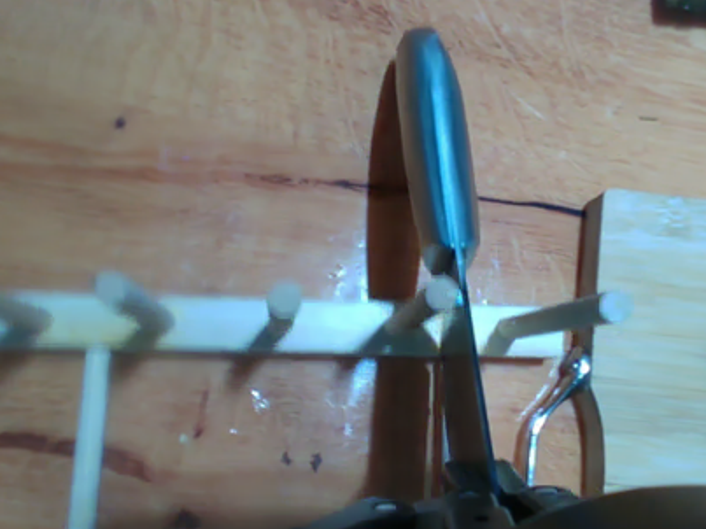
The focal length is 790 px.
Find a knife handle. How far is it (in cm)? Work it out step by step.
Location: (428, 88)
Opposite edges: (403, 155), (467, 145)
Apparent size = sqrt((467 - 403)^2 + (155 - 145)^2) = 65 px
Actual size ≈ 1.9 cm
Distance = focal length * actual size / apparent size = 790 * 1.9 / 65 = 23.1 cm
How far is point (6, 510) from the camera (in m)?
0.288
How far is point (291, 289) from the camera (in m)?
0.279
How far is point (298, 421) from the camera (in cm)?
30.0
